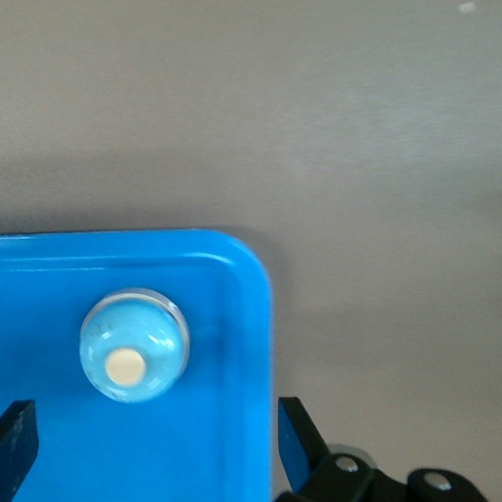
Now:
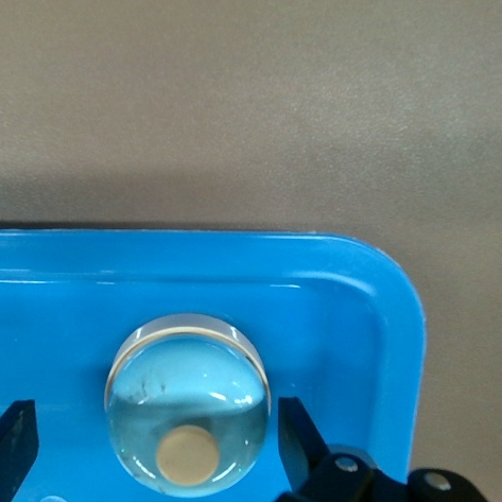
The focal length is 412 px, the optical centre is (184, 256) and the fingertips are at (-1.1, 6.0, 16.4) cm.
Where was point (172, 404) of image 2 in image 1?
[118, 338]
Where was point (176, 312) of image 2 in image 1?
[126, 286]
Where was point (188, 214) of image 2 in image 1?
[128, 222]
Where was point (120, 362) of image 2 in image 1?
[88, 319]
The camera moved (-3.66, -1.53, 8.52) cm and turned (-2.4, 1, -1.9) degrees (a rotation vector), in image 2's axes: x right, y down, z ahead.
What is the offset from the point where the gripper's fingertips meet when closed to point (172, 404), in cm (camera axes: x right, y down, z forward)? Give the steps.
Match in image 1: (118, 338)
Lens distortion: small
With the camera's turn undone = (118, 338) rotated by (2.4, -1, 1.9) degrees = (109, 318)
Parallax in y = 318 - 404 = -86 px
Pixels from centre = 318 - 256 = 62 px
Depth = (focal length * move down - pixels from centre * move ahead) / parallax = (412 * (-1.53) - 62 * 8.52) / (-86) = (-630.36 - 528.24) / (-86) = -1158.6 / (-86) = 13.5 cm
Right of the camera = (x - centre x) * depth / focal length = (172 - 184) * 13.5 / 412 = -0.4 cm
Down from the camera = (y - centre y) * depth / focal length = (404 - 256) * 13.5 / 412 = 4.8 cm
From the fingertips = (right, down, depth) - fingertips = (-0.4, 4.8, 13.5) - (-1.1, 6.0, 16.4) = (0.7, -1.2, -2.9) cm
If I closed now, would that point be between the fingertips? maybe
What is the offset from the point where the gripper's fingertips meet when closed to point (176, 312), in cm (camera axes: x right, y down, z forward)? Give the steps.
Match in image 1: (126, 286)
Lens distortion: small
With the camera's turn undone = (126, 286) rotated by (2.4, -1, 1.9) degrees = (118, 267)
Parallax in x = 118 - 176 = -58 px
Pixels from centre = 118 - 184 = -66 px
Depth = (focal length * move right - pixels from centre * move ahead) / parallax = (412 * (-3.66) - (-66) * 8.52) / (-58) = (-1507.92 - (-562.32)) / (-58) = -945.6 / (-58) = 16.3 cm
Right of the camera = (x - centre x) * depth / focal length = (176 - 184) * 16.3 / 412 = -0.3 cm
Down from the camera = (y - centre y) * depth / focal length = (312 - 256) * 16.3 / 412 = 2.2 cm
From the fingertips = (right, down, depth) - fingertips = (-0.3, 2.2, 16.3) - (-1.1, 6.0, 16.4) = (0.8, -3.8, -0.1) cm
If I closed now, would that point be between the fingertips? no
